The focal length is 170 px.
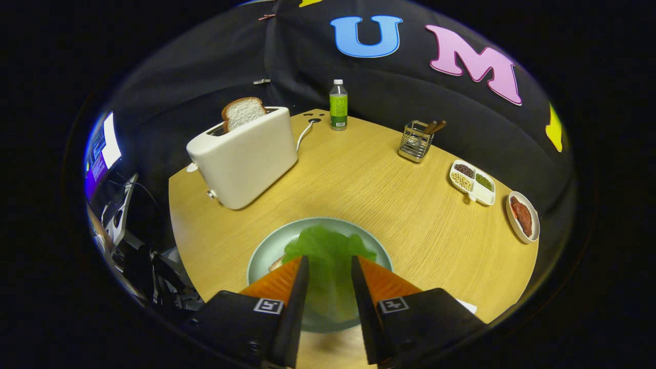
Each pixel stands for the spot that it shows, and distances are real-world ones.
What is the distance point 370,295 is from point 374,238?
0.464 feet

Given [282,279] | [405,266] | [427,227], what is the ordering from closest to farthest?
[282,279], [405,266], [427,227]

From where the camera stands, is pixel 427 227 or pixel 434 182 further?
pixel 434 182

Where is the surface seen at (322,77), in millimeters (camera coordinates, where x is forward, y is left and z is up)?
(627, 51, 625)

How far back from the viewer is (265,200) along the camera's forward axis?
1.042 ft

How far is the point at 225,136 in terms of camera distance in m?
0.206

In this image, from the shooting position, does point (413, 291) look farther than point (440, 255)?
No

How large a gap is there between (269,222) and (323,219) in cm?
10.7

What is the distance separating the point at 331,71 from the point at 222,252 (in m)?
0.841

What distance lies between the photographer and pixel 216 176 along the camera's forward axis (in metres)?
0.225

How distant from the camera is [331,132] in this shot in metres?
0.534

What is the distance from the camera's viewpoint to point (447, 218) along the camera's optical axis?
0.904 ft

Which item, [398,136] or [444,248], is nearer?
[444,248]

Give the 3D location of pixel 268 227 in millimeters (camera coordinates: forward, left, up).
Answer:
(270, 111, -72)

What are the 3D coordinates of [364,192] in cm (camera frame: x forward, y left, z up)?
(33.1, -6.4, -0.3)

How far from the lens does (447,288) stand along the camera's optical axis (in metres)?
0.172

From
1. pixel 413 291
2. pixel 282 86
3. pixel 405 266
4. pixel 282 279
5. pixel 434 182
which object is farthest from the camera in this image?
pixel 282 86

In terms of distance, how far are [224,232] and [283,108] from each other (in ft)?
0.954

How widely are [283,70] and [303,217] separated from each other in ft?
3.211

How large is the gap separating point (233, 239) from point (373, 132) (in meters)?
0.541

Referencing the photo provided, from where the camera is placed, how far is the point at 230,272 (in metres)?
0.202

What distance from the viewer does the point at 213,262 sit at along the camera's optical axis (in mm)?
211

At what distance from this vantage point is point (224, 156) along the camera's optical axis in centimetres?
21.8
